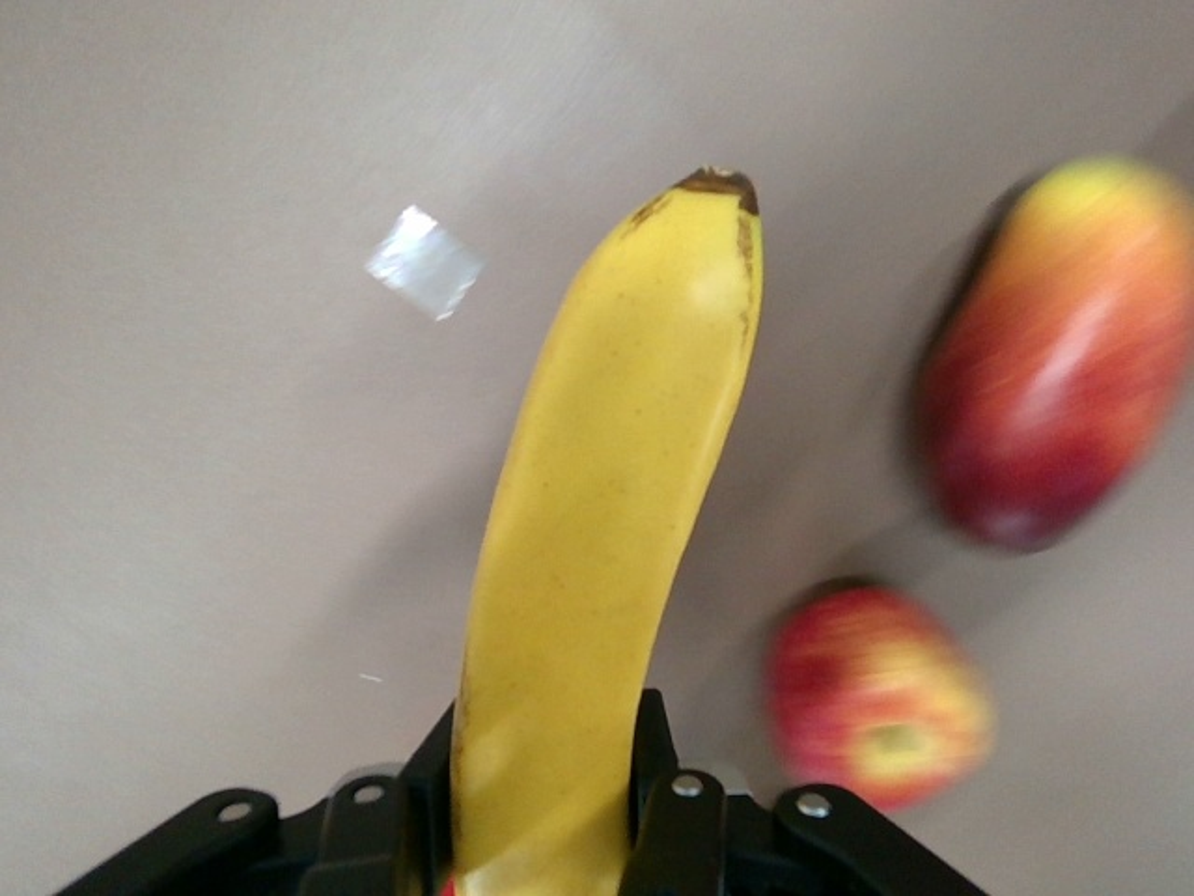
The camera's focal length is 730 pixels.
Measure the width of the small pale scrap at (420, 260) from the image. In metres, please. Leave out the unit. 0.029
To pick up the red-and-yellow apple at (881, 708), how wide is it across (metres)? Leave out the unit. 0.071
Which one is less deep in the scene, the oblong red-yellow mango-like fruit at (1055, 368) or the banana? banana
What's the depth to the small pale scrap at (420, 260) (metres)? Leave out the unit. 0.235
